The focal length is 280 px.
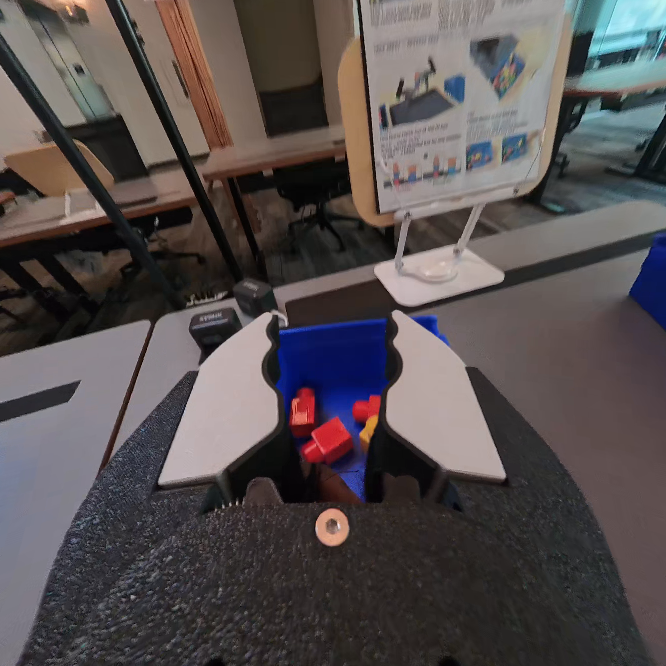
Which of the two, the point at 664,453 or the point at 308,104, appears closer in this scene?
the point at 664,453

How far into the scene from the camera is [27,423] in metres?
0.43

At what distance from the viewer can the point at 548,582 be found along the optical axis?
43 millimetres

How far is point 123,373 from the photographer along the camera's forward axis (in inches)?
19.14

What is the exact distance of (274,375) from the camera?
98 mm

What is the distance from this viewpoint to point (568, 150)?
319.0 cm

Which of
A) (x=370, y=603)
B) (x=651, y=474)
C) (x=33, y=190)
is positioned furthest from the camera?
(x=33, y=190)

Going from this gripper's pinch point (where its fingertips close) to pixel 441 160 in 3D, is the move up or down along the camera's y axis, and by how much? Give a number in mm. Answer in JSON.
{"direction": "up", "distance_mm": 254}

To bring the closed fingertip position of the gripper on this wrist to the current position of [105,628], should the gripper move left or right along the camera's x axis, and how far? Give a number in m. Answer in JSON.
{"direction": "left", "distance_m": 0.032}

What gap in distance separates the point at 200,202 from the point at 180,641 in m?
1.54

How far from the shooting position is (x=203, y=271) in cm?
221.9

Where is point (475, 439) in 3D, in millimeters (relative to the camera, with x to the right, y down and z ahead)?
(35, 26, 69)

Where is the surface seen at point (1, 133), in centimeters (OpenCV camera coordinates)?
(-370.2, -222.8, 311.8)

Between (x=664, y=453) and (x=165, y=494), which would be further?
(x=664, y=453)

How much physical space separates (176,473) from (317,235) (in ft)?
8.30

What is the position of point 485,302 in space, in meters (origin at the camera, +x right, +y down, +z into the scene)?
(0.275, -0.056, 0.505)

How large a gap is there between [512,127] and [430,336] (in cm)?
50.5

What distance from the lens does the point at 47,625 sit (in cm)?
4.3

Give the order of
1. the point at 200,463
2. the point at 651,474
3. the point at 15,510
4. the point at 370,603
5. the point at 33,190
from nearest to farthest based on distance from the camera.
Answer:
the point at 370,603
the point at 200,463
the point at 651,474
the point at 15,510
the point at 33,190

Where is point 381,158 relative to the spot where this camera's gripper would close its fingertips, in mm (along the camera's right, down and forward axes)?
(71, -248, 266)

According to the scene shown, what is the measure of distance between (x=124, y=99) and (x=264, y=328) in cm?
685.6

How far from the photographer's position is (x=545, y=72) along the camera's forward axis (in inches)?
15.87

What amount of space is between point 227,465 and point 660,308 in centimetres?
62.2

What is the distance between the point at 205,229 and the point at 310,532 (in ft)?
10.94

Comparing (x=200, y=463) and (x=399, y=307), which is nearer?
(x=200, y=463)

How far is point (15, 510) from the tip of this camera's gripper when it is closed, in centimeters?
48.4

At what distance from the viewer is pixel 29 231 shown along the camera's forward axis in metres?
1.32
